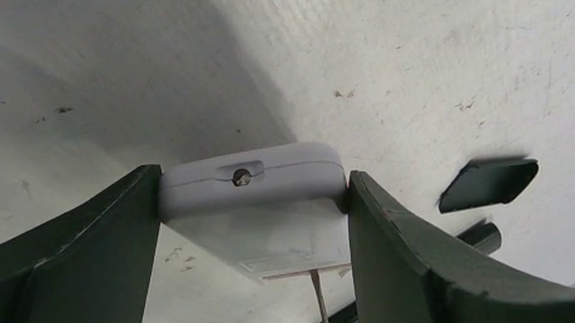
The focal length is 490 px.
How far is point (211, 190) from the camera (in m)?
0.132
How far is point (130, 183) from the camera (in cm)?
12.5
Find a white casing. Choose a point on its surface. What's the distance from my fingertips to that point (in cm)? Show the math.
Where the fingertips would meet: pixel (251, 178), depth ≈ 14.9 cm
White casing: pixel (277, 225), depth ≈ 14.9 cm
Forward = object depth − fingertip depth = 14.9 − 14.9 = 0.0 cm
Right of the fingertips ≈ 0.8 cm
Down from the fingertips ≈ 1.4 cm
Straight-line distance = √(forward² + right² + down²) = √(0.0² + 0.8² + 1.4²) = 1.6 cm
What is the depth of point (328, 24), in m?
0.162
